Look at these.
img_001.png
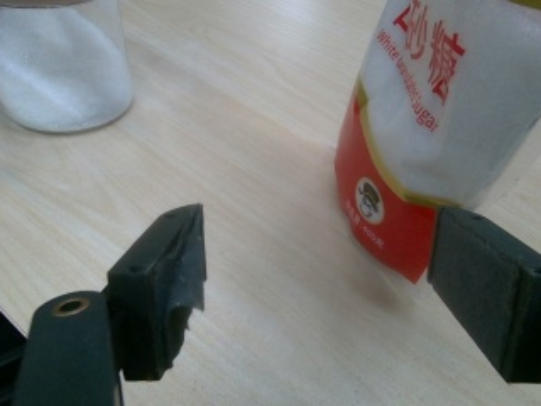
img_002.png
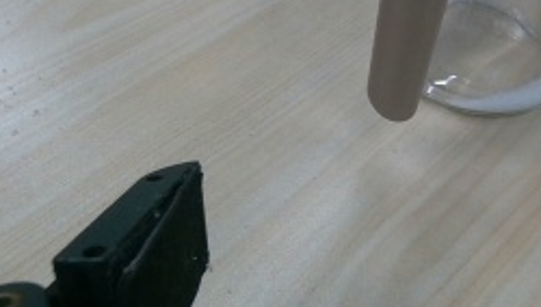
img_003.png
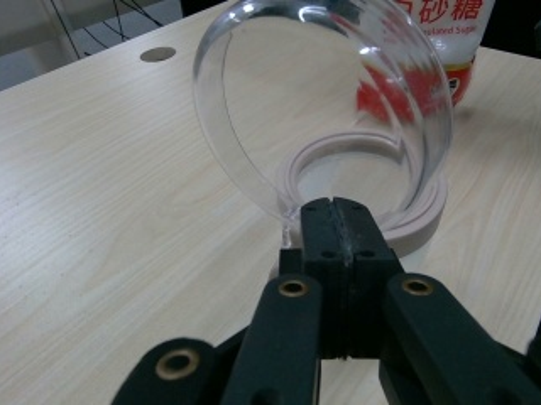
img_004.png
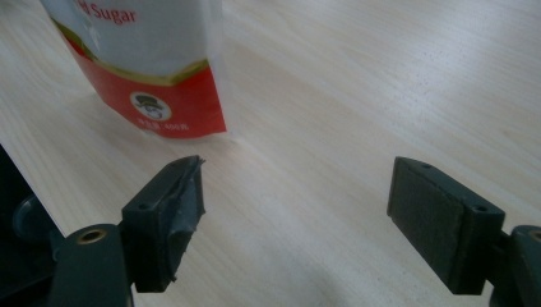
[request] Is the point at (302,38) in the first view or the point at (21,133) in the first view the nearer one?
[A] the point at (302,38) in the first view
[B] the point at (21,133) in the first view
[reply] B
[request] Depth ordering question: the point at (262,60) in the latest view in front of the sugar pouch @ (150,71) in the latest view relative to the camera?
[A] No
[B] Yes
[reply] A
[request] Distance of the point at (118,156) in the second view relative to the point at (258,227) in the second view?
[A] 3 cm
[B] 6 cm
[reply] B
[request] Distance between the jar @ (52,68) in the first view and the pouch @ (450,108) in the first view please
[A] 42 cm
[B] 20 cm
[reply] B
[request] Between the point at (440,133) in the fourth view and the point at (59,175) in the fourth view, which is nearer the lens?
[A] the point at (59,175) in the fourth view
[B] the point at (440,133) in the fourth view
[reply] A
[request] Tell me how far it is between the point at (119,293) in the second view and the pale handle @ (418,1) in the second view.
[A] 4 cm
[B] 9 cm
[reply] B
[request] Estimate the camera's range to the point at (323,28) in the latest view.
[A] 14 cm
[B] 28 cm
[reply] B
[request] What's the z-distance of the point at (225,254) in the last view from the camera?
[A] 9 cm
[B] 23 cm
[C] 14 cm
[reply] C
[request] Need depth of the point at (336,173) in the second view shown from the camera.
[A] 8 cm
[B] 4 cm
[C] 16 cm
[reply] C
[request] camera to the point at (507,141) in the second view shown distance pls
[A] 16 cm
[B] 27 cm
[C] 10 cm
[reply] A
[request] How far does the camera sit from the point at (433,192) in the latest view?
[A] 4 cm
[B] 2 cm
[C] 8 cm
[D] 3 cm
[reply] C
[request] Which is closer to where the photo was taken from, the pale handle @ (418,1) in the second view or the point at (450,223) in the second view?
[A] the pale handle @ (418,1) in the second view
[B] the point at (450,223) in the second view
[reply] A
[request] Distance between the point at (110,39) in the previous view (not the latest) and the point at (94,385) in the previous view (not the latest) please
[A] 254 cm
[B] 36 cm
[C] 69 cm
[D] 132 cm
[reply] D
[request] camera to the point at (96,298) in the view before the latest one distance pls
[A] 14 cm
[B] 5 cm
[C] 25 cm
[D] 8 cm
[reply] C
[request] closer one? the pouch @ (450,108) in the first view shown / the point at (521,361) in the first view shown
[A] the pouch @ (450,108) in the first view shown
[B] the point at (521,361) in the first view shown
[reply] B
